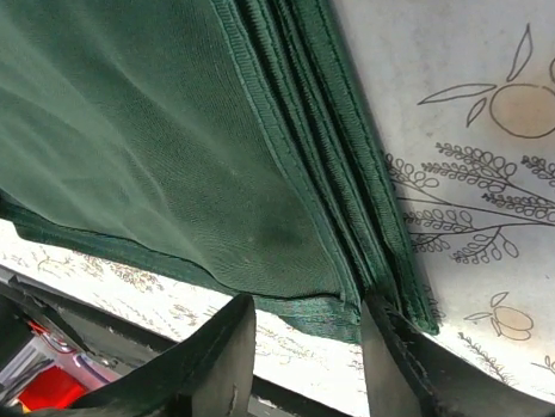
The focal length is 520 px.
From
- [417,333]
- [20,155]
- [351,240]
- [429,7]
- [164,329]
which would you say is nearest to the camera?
[429,7]

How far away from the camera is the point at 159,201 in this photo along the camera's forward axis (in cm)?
17.3

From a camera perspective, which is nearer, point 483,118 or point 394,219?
point 483,118

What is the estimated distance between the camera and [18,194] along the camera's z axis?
26.3 cm

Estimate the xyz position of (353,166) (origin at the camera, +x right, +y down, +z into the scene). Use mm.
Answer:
(17, -9, 113)

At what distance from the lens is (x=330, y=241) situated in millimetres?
132

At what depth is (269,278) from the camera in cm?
16.9

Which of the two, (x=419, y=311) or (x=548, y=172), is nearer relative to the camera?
(x=548, y=172)

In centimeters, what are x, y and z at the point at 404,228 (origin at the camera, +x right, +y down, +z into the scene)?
(3.0, 0.5, 11.9)

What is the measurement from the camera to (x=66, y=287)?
38.4cm

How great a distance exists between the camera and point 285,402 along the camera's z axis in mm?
290

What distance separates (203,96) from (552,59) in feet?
0.243

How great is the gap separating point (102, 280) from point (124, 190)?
13.7 cm

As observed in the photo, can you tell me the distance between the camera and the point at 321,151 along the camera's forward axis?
0.374 feet

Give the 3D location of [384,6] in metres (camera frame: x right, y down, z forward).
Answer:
(0.018, -0.033, 0.085)

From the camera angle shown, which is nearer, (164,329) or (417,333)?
(417,333)

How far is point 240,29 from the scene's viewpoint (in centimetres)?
10.1

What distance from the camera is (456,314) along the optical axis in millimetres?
134

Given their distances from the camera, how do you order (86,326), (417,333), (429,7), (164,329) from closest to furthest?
(429,7)
(417,333)
(164,329)
(86,326)

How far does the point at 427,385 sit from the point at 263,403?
251mm
